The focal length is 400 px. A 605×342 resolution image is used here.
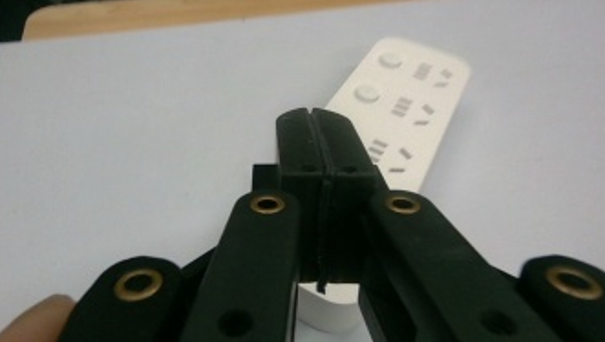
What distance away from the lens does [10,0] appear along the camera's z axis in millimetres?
1190

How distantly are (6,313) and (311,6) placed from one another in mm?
381

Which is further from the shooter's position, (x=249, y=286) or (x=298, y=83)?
(x=298, y=83)

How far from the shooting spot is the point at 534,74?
0.341 m

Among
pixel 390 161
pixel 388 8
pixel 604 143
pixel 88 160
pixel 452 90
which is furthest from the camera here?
pixel 388 8

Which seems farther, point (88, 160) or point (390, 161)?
point (88, 160)

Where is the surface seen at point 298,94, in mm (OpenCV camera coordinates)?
(-3, -58, 300)

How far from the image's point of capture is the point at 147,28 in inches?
15.02

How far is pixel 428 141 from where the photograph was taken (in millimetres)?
231

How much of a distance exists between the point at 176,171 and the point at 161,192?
1.8 centimetres

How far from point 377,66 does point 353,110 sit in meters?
0.053

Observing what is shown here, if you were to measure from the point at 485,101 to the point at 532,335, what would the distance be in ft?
0.958

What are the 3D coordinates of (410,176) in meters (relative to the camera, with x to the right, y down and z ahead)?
(0.056, 0.003, 0.212)

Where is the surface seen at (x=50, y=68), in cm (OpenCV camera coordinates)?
(-20.0, -8.1, 30.1)

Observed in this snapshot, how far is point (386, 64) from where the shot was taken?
0.278 meters

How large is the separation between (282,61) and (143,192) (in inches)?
6.39

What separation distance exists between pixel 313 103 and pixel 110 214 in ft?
0.515

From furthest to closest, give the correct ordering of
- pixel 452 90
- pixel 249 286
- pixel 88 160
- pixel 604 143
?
pixel 604 143
pixel 452 90
pixel 88 160
pixel 249 286

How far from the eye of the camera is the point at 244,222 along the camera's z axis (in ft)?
0.235

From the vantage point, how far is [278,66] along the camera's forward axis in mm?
321

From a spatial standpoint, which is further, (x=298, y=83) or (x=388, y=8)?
(x=388, y=8)

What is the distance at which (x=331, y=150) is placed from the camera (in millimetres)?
91

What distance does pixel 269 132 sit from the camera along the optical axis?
27.0 centimetres
